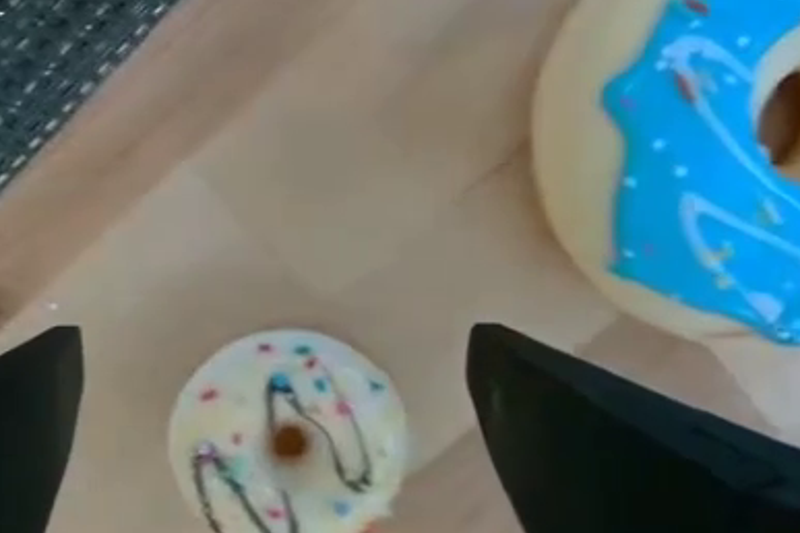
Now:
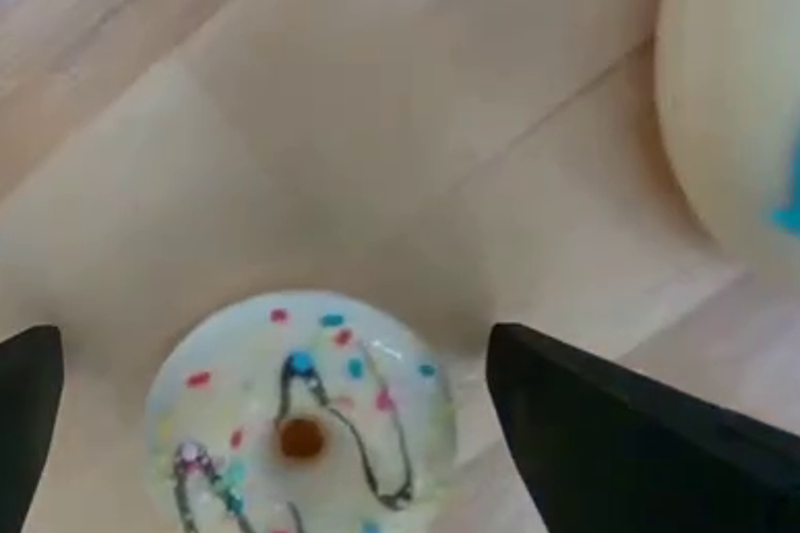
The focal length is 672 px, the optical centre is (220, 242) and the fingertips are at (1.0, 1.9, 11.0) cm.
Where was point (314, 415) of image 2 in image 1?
[297, 422]
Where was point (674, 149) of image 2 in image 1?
[550, 222]
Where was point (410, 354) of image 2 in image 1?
[362, 374]
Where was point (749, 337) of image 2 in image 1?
[644, 358]
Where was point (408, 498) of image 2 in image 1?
[368, 483]
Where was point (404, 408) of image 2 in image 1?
[358, 413]
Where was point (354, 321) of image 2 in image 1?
[319, 350]
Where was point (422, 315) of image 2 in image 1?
[374, 346]
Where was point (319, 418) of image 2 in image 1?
[301, 425]
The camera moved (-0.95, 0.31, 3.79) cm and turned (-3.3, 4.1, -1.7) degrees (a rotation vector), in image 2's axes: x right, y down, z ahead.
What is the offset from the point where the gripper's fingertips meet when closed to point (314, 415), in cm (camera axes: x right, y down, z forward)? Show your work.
Same point in image 1: (297, 422)
Lens distortion: small
Corrected for the turn = (297, 422) rotated by (3.3, -4.1, 1.7) degrees = (243, 382)
Parallax in x = 243 − 314 = -71 px
Pixels from centre = 243 − 220 = 23 px
Depth = (focal length × move right − pixels from centre × move ahead) ÷ parallax = (672 × (-0.95) − 23 × 3.79) ÷ (-71) = (-638.4 − 87.17) ÷ (-71) = -725.57 ÷ (-71) = 10.2 cm
Right of the camera = (x − centre x) × depth ÷ focal length = (314 − 220) × 10.2 ÷ 672 = 1.4 cm
Down from the camera = (y − centre y) × depth ÷ focal length = (415 − 242) × 10.2 ÷ 672 = 2.6 cm
Offset = (right, down, depth) − fingertips = (1.4, 2.6, 10.2) − (1.0, 1.9, 11.0) = (0.4, 0.7, -0.8) cm
Between the fingers? yes
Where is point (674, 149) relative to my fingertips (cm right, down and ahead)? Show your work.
Same point in image 1: (550, 222)
Lens distortion: small
Corrected for the turn = (550, 222) rotated by (3.3, -4.1, 1.7) degrees = (494, 193)
Parallax in x = 494 − 674 = -180 px
Pixels from centre = 494 − 220 = 274 px
Depth = (focal length × move right − pixels from centre × move ahead) ÷ parallax = (672 × (-0.95) − 274 × 3.79) ÷ (-180) = (-638.4 − 1038.46) ÷ (-180) = -1676.86 ÷ (-180) = 9.3 cm
Right of the camera = (x − centre x) × depth ÷ focal length = (674 − 220) × 9.3 ÷ 672 = 6.3 cm
Down from the camera = (y − centre y) × depth ÷ focal length = (149 − 242) × 9.3 ÷ 672 = -1.3 cm
Offset = (right, down, depth) − fingertips = (6.3, -1.3, 9.3) − (1.0, 1.9, 11.0) = (5.3, -3.2, -1.7) cm
Between the fingers? no
